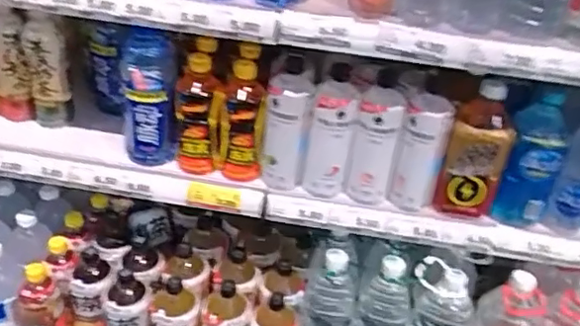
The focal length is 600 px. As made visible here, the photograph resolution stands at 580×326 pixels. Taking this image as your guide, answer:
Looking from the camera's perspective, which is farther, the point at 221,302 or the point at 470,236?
the point at 221,302

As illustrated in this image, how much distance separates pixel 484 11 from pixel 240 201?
17.86 inches

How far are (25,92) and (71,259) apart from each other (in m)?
0.303

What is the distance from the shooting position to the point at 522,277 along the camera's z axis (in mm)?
924

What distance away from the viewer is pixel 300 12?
2.568 feet

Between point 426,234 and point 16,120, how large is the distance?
713 millimetres

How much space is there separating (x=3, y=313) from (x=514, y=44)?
0.931 meters

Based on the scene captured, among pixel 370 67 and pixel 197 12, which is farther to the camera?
pixel 370 67

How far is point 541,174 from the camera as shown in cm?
87.0

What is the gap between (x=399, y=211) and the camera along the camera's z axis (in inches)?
37.22

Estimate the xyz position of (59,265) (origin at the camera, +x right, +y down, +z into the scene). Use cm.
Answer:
(-40.9, 18.2, 106.2)

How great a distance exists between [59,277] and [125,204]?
0.205 meters

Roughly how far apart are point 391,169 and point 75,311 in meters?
0.606

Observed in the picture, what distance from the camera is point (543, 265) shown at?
3.112 feet

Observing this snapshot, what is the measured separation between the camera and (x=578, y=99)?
2.802ft

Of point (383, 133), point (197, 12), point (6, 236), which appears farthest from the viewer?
point (6, 236)

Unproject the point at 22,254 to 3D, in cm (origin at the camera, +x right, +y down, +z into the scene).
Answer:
(-48.0, 16.4, 107.4)

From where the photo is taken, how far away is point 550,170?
0.867m

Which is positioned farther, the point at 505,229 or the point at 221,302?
the point at 221,302

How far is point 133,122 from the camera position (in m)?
0.916

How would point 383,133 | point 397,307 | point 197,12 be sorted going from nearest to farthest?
point 197,12 < point 383,133 < point 397,307

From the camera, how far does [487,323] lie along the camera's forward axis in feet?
3.186

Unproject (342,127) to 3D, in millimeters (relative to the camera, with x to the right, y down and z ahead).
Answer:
(78, -52, 879)
